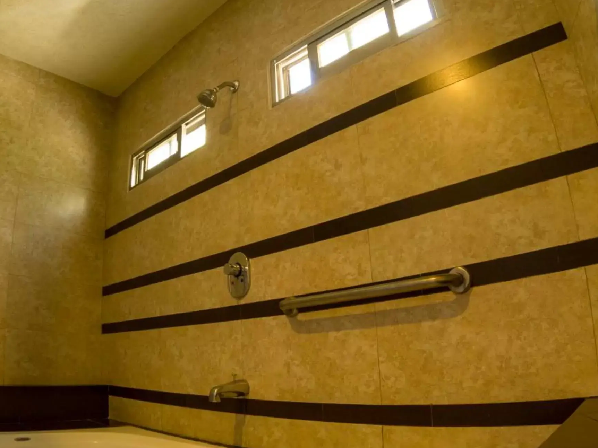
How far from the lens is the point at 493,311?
1224 mm

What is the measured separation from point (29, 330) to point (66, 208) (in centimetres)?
80

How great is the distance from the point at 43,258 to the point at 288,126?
5.93 ft

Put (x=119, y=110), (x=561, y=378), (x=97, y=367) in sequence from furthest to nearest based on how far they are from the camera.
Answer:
1. (x=119, y=110)
2. (x=97, y=367)
3. (x=561, y=378)

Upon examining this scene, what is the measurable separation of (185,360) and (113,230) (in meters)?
1.18

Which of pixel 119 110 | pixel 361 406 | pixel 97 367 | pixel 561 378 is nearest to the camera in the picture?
pixel 561 378

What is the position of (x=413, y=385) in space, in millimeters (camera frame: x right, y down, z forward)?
(348, 501, 1301)

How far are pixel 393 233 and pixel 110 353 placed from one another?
2010mm

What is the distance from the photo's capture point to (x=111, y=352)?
8.26 ft

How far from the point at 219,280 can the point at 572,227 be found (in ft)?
4.50

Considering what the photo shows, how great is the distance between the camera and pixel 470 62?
1414mm

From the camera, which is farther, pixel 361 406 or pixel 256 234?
pixel 256 234

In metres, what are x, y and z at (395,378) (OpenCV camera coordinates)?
(0.30, 0.49, 1.34)

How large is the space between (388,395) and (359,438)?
18 cm

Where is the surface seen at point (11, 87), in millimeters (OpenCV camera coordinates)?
(-1835, -866, 2571)

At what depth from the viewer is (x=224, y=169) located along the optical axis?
2.04 m

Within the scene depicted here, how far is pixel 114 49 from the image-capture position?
2.60 metres

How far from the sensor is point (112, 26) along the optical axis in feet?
7.94

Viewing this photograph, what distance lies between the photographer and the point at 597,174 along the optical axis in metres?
1.19

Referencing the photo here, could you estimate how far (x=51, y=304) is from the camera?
2.48m

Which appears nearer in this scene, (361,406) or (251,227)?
(361,406)

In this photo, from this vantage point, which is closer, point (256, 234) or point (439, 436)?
point (439, 436)

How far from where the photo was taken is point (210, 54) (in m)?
2.34
